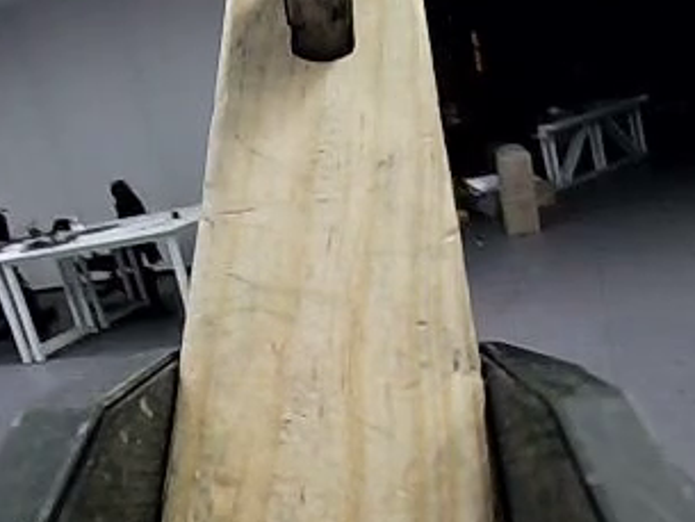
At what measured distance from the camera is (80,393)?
0.243ft

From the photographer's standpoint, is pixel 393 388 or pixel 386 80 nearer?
pixel 393 388

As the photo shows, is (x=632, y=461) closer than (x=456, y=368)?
Yes

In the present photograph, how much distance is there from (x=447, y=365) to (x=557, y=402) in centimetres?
2.1

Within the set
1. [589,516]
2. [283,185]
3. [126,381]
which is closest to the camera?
[589,516]

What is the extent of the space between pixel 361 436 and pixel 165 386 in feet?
0.083

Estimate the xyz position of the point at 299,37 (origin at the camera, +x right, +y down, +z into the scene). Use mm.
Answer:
(-8, -37, 119)

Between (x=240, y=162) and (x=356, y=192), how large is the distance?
1.9cm

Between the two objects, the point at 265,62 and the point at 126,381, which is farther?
the point at 265,62

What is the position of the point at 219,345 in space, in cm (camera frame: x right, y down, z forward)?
(-1.7, 1.1, 9.2)

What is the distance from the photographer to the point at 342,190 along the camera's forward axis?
0.106 m

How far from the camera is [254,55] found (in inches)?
4.74

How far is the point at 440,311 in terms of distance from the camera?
0.305 feet

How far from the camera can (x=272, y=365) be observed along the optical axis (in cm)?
9.0

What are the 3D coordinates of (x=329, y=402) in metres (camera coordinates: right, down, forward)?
(-0.002, 0.018, 0.086)

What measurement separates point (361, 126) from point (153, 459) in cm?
6.1

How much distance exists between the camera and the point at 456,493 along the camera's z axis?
7.8cm

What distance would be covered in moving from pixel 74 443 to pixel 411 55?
8.4 centimetres

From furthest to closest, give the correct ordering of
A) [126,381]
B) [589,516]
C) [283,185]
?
[283,185], [126,381], [589,516]

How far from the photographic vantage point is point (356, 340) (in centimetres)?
9.1

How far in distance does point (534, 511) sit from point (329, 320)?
0.037 meters

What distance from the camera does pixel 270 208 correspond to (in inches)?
4.12

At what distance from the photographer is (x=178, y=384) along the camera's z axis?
0.292 ft
